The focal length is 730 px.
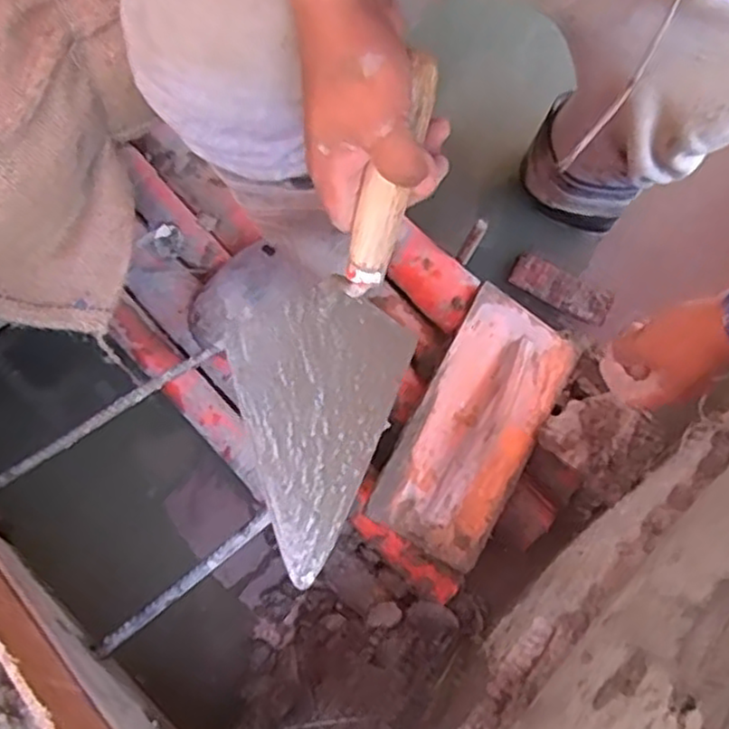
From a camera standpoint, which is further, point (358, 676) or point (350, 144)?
point (358, 676)

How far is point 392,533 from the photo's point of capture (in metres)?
0.89

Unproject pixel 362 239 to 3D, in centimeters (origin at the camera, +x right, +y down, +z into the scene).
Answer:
(-0.1, -7.8, 45.4)

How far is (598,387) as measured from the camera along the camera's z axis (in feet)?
3.24

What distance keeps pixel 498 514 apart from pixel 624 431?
19.3 centimetres

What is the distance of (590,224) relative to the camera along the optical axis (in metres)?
1.09

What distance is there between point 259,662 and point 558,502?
0.42 metres

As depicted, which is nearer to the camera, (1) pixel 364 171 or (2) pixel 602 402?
(1) pixel 364 171

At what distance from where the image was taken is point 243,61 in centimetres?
45.8

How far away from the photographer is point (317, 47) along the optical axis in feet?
1.24

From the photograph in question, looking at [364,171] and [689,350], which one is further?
[689,350]

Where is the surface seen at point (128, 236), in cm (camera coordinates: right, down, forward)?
(-23.6, -12.8, 72.5)

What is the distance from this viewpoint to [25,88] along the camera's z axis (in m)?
0.57

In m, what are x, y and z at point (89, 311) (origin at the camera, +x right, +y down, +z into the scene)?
(-0.278, -0.053, 0.733)

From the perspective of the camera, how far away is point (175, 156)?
0.98m

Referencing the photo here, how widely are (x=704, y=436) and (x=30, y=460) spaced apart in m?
0.73

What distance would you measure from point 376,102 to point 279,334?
0.19 metres

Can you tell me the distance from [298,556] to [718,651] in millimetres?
293

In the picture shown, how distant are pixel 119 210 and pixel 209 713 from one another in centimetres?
59.7

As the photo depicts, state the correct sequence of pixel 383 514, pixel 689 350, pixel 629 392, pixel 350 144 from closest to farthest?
pixel 350 144, pixel 689 350, pixel 629 392, pixel 383 514

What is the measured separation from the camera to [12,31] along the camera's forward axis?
564 millimetres

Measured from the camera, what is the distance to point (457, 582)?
2.837 feet

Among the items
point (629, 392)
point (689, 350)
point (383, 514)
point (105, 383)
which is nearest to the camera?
point (689, 350)
